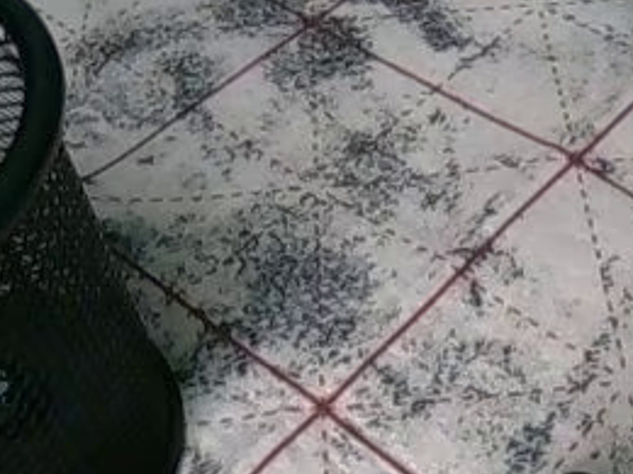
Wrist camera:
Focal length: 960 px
Tell me how far into the scene the point at (407, 317) sits, measured from the camera. Measure in inches. Reply in plain English. Answer: The distance between the lens and the point at (407, 317) is 9.0 inches.
How far off is the point at (578, 251) from whoever took this picture (inches)? Reply in plain English. Answer: Looking through the camera, the point at (578, 251) is about 9.3 inches away.
does the point at (378, 76) exceed 6 inches in distance from the camera
Write 1 for yes and 0 for no. Answer: 1
What's the 3D distance the point at (407, 317) to the point at (378, 76) (inches)? Reply in plain English. Answer: The point at (407, 317) and the point at (378, 76) are 3.5 inches apart.
How far is the point at (539, 256) from me, looking through this camera (inches)? Reply in plain English. Answer: The distance between the lens and the point at (539, 256) is 9.3 inches.
